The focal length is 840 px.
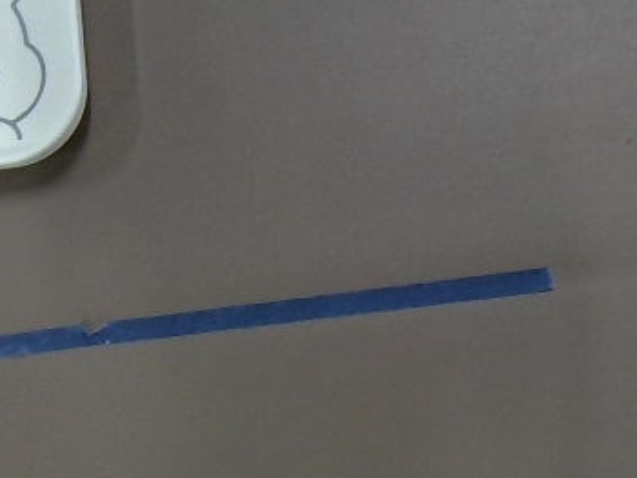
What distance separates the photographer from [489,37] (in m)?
0.353

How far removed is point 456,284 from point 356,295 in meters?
0.041

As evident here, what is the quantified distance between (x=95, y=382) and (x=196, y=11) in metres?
0.165

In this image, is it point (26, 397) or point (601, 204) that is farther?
point (26, 397)

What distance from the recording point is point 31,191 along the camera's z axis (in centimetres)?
37.8

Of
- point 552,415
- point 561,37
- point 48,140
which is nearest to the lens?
point 552,415

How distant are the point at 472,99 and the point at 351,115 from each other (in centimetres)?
5.1

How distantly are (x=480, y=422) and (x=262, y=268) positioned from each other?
110mm

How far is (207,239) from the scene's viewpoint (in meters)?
0.360

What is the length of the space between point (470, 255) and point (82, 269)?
16.5cm

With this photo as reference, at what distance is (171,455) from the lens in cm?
34.9

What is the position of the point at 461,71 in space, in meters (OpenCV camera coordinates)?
(0.060, -0.070, 0.353)

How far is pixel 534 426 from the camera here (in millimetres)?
324

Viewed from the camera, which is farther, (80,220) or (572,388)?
(80,220)

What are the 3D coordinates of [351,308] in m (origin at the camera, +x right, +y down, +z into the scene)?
(0.013, 0.028, 0.345)

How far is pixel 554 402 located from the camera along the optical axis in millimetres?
324

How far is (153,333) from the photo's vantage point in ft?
1.175

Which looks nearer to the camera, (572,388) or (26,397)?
(572,388)

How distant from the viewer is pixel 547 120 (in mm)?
343

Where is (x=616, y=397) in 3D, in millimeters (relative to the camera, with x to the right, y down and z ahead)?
(118, 62, 321)

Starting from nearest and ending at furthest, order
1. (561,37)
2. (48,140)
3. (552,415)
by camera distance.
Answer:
(552,415), (561,37), (48,140)

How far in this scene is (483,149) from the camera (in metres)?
0.346

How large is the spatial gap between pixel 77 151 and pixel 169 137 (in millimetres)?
41
